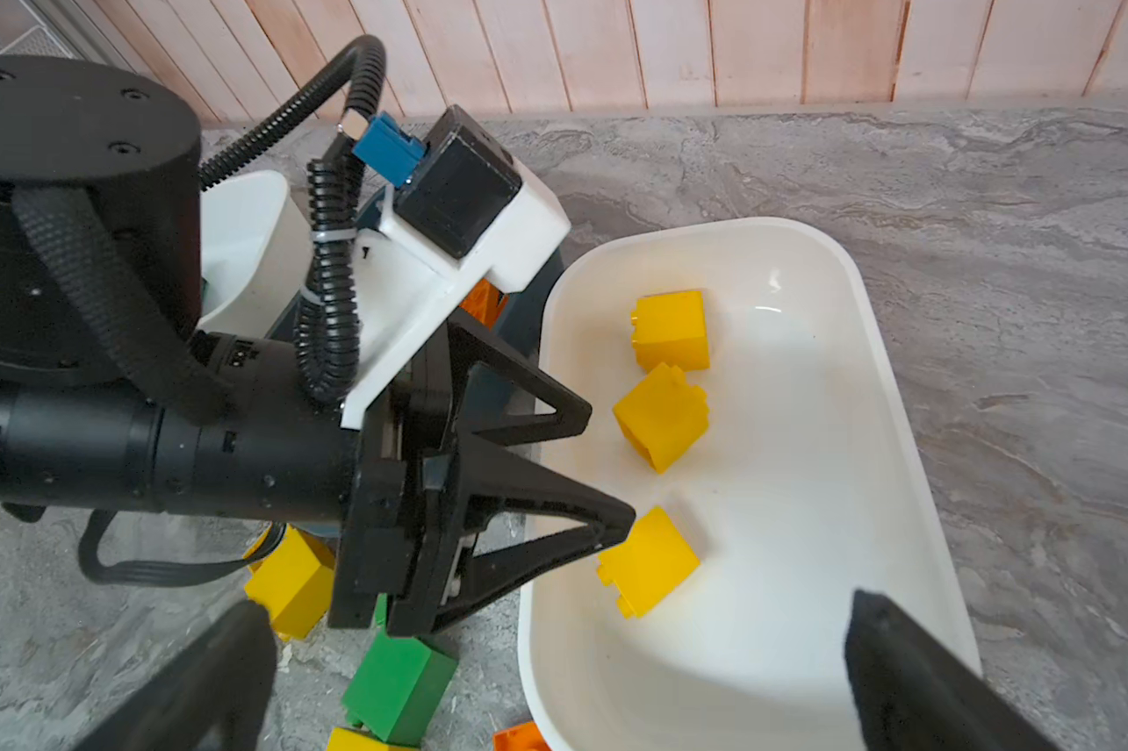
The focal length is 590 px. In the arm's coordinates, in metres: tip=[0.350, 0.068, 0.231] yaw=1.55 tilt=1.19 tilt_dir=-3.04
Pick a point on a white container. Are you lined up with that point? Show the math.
White container: at (691, 705)
Going straight down, the gripper lands at: (688, 747)
Gap right in the picture ≈ 0.002 m
Gap up in the picture ≈ 0.015 m
Picture right, in the arm's axes = (cos(yaw), sin(yaw)) = (cos(1.55), sin(1.55)) = (0.021, 1.000)
Picture up, in the arm's axes = (-sin(yaw), cos(yaw)) = (-1.000, 0.021)
Move = gap right × picture right + gap up × picture up = 0.002 × (0.021, 1.000) + 0.015 × (-1.000, 0.021) = (-0.015, 0.002) m
Target = tip + move = (0.350, 0.068) + (-0.015, 0.002) = (0.335, 0.070) m
Length of the move = √((-0.015)² + 0.002²) = 0.015 m
Lined up (within 0.02 m)? 0.015 < 0.02, so yes
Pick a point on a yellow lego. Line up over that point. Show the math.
Yellow lego: at (650, 562)
Going straight down, the gripper lands at: (688, 747)
Gap right in the picture ≈ -0.008 m
Gap up in the picture ≈ 0.069 m
Picture right, in the arm's axes = (cos(yaw), sin(yaw)) = (cos(1.55), sin(1.55)) = (0.021, 1.000)
Picture up, in the arm's axes = (-sin(yaw), cos(yaw)) = (-1.000, 0.021)
Move = gap right × picture right + gap up × picture up = -0.008 × (0.021, 1.000) + 0.069 × (-1.000, 0.021) = (-0.069, -0.007) m
Target = tip + move = (0.350, 0.068) + (-0.069, -0.007) = (0.281, 0.061) m
Length of the move = √((-0.069)² + (-0.007)²) = 0.069 m
Lined up before moving (within 0.02 m)? 0.069 ≥ 0.02, so no
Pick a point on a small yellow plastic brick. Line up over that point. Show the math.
Small yellow plastic brick: at (667, 318)
Going straight down, the gripper lands at: (688, 747)
Gap right in the picture ≈ 0.018 m (as if seen from straight overhead; perspective puts the point's pixel left of the landing spot)
Gap up in the picture ≈ 0.191 m
Picture right, in the arm's axes = (cos(yaw), sin(yaw)) = (cos(1.55), sin(1.55)) = (0.021, 1.000)
Picture up, in the arm's axes = (-sin(yaw), cos(yaw)) = (-1.000, 0.021)
Move = gap right × picture right + gap up × picture up = 0.018 × (0.021, 1.000) + 0.191 × (-1.000, 0.021) = (-0.191, 0.022) m
Target = tip + move = (0.350, 0.068) + (-0.191, 0.022) = (0.159, 0.090) m
Length of the move = √((-0.191)² + 0.022²) = 0.192 m
Lined up before moving (within 0.02 m)? 0.192 ≥ 0.02, so no
